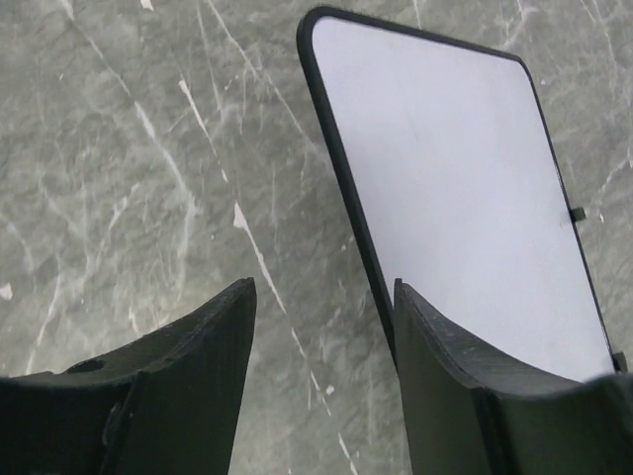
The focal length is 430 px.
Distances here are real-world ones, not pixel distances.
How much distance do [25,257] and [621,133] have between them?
573 mm

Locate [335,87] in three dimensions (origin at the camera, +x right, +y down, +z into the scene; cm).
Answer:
(0.9, -6.6, 18.7)

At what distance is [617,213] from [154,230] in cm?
45.6

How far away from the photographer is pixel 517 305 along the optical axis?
0.856 ft

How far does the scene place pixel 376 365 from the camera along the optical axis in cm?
37.2

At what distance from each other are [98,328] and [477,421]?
13.43 inches

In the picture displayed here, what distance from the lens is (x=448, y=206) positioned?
0.229m

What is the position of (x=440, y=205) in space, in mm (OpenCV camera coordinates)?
(66, -17, 223)

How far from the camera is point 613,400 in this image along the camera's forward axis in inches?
1.26

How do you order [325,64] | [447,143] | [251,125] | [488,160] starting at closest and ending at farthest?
1. [325,64]
2. [447,143]
3. [488,160]
4. [251,125]

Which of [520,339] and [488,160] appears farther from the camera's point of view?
[488,160]

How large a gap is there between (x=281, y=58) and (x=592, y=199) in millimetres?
343

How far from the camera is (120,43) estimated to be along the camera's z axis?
35.3cm

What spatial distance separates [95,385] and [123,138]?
329 mm

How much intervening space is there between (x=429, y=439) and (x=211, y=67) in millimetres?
354

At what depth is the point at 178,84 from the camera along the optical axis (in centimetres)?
35.9

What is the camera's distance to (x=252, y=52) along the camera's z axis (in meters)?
0.372

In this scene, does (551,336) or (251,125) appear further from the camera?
(251,125)

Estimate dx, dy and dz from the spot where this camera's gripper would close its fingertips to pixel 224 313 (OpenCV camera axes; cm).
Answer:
(-2.6, 0.1, -3.9)

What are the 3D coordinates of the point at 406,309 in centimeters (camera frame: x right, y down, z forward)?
(2.5, 2.0, 11.7)

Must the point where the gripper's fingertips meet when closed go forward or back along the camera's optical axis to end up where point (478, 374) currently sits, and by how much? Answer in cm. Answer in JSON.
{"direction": "back", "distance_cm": 8.0}

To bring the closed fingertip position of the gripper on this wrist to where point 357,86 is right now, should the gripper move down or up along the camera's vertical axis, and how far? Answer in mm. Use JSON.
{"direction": "up", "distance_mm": 88}

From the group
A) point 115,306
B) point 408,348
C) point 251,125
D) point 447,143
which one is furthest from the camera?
point 251,125

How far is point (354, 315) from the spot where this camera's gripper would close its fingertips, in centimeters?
23.0

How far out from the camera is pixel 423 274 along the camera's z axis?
0.201 m

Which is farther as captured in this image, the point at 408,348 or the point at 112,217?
the point at 112,217

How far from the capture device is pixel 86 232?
0.338 metres
